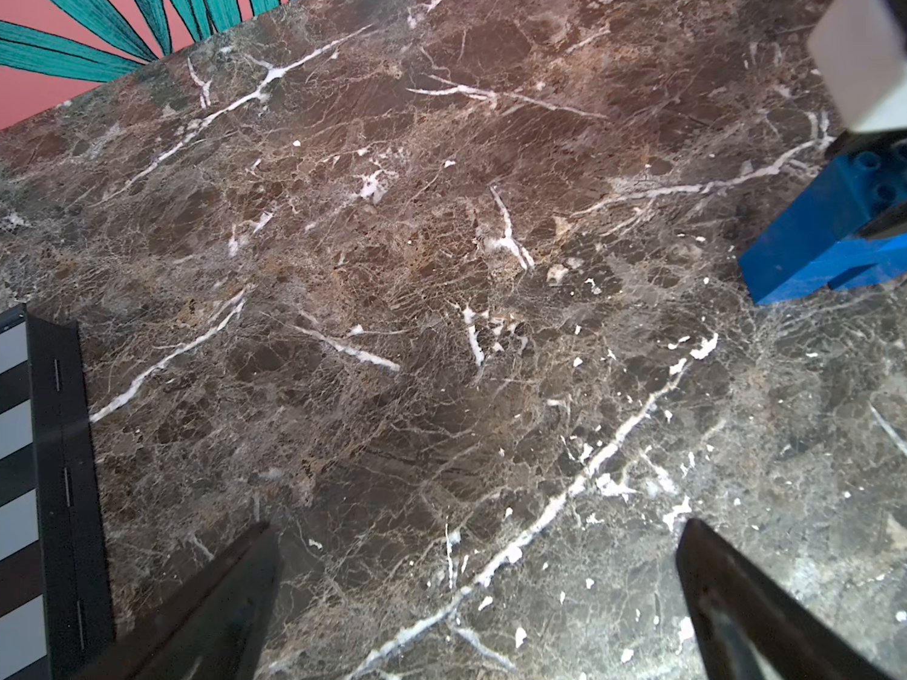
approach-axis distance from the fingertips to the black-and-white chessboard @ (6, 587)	3 inches.
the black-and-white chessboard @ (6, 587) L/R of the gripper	Left.
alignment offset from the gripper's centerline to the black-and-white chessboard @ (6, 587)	Left: 10 inches, then down: 5 inches.
